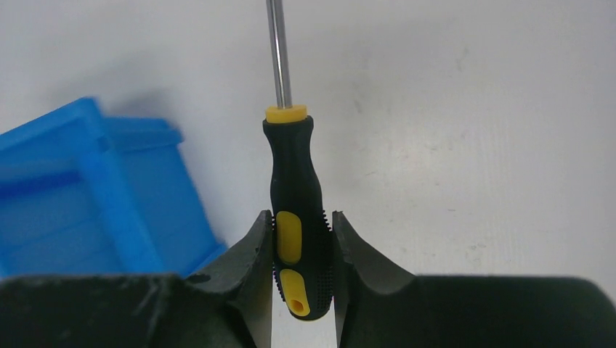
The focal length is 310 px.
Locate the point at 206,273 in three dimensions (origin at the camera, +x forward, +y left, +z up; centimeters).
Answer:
(7.5, 2.4, -2.3)

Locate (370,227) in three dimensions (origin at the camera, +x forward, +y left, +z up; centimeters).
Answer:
(33.4, -6.6, -5.4)

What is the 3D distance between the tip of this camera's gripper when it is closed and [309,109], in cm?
19.0

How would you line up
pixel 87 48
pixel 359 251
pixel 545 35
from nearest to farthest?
pixel 359 251 < pixel 545 35 < pixel 87 48

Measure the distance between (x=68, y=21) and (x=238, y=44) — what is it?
0.192 metres

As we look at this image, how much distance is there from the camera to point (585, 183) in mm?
299

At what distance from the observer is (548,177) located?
302mm

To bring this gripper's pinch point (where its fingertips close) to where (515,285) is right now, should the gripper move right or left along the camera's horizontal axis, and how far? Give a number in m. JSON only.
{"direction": "right", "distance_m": 0.023}

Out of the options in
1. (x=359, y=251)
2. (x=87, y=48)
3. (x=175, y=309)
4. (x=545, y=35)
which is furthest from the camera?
(x=87, y=48)

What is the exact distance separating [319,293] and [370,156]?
0.204m

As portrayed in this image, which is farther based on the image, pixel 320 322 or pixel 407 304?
pixel 320 322

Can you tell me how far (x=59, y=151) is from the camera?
32.2 centimetres

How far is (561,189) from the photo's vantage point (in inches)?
11.91

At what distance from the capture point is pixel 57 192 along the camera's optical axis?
1.089 feet

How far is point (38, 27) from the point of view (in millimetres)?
340

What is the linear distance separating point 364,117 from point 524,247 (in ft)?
0.693

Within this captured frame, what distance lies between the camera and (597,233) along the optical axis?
0.306 metres

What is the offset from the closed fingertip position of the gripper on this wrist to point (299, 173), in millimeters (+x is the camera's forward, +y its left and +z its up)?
(-26, 2, 19)

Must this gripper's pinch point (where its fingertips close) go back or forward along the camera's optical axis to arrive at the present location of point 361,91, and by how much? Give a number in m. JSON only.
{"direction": "forward", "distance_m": 0.160}

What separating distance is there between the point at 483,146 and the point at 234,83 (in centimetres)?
25.7

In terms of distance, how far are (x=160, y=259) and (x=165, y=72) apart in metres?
0.197

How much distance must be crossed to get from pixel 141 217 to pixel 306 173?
0.183 meters

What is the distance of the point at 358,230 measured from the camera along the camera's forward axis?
33.7cm

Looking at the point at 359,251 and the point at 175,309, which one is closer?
the point at 175,309

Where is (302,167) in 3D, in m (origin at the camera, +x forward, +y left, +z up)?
(0.124, 0.002, 0.004)

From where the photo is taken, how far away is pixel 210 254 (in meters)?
0.336

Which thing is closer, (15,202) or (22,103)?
(15,202)
